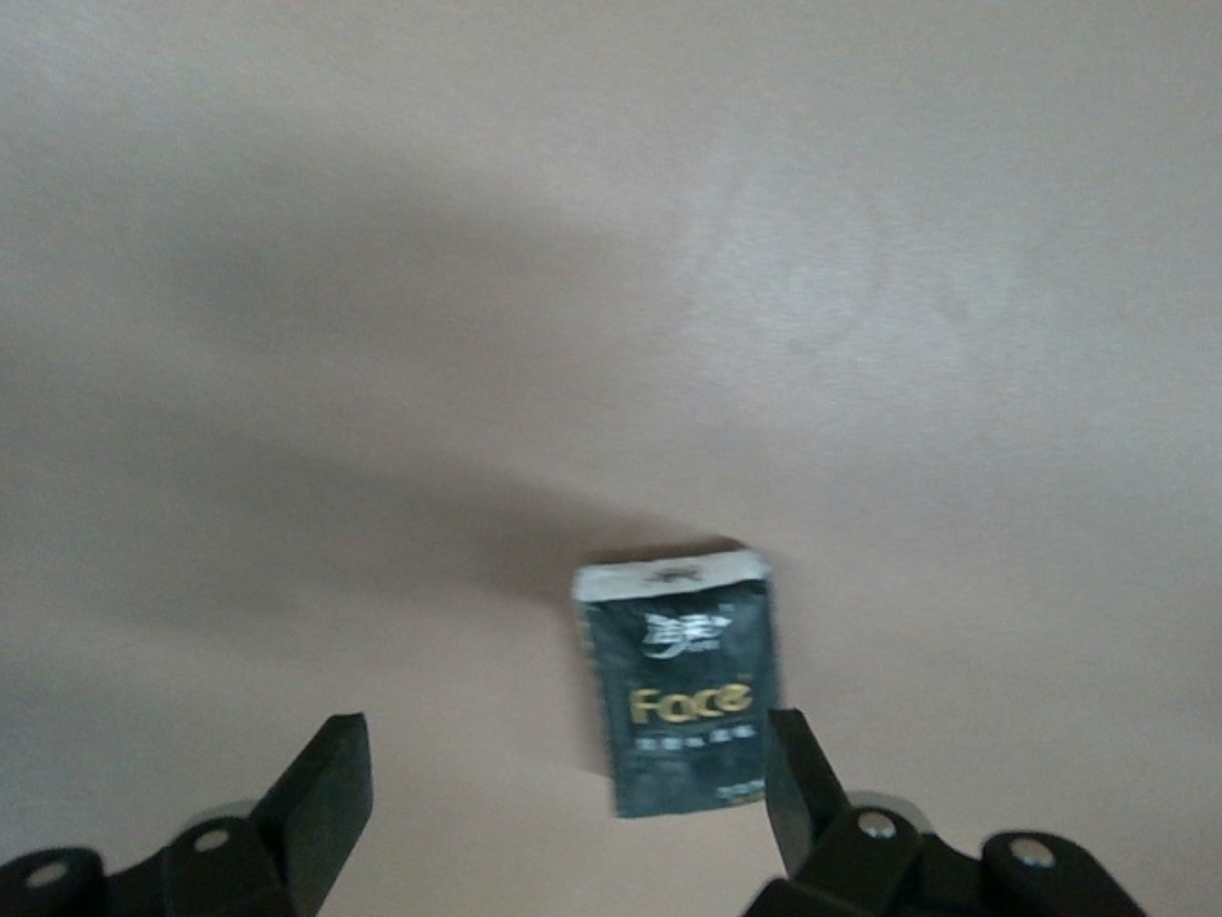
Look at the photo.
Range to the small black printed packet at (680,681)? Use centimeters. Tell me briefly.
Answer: 19.6 cm, roughly.
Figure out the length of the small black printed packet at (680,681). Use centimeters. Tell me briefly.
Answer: Roughly 7.1 cm at its longest.
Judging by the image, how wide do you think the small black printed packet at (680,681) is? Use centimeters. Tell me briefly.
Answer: 4.9 cm or so.
